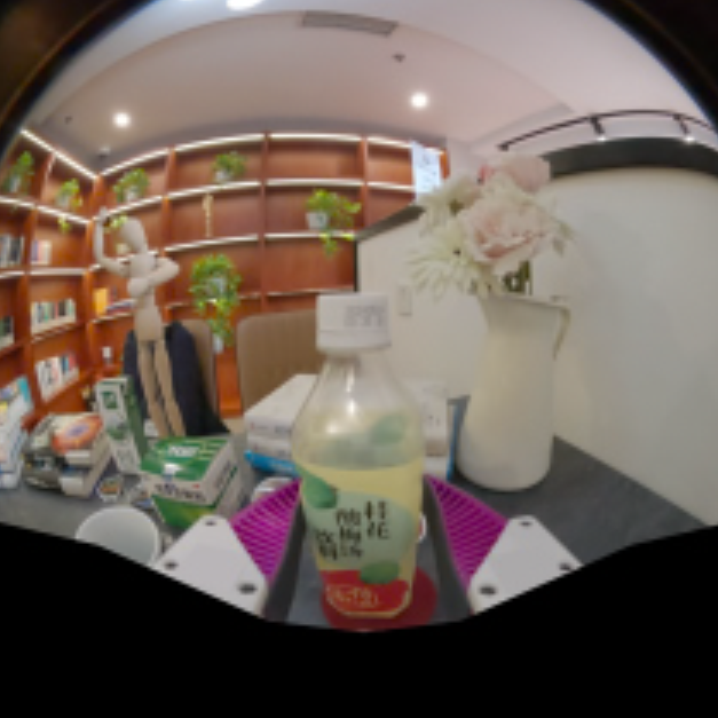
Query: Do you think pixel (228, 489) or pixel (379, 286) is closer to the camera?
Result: pixel (228, 489)
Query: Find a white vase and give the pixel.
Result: (506, 389)
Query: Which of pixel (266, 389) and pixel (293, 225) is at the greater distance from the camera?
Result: pixel (293, 225)
